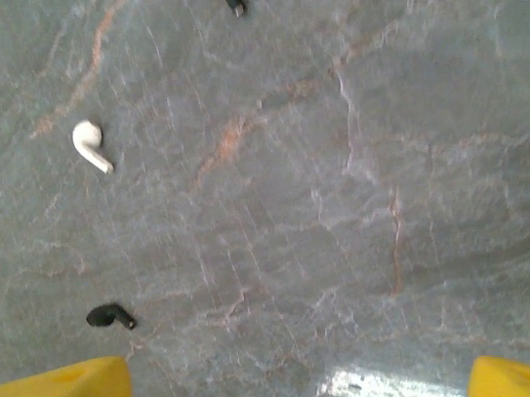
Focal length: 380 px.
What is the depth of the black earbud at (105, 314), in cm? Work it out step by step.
True span ≈ 2.9 cm
Endpoints: (89, 313), (133, 317)
Span in the image = √((133 - 89)² + (317 - 313)²) = 44 px
Distance from the camera = focal length · true span / span in the image = 380 · 2.9 / 44 = 25.0 cm
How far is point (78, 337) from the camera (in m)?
0.280
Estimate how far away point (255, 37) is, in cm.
16.5
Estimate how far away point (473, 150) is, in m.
0.128
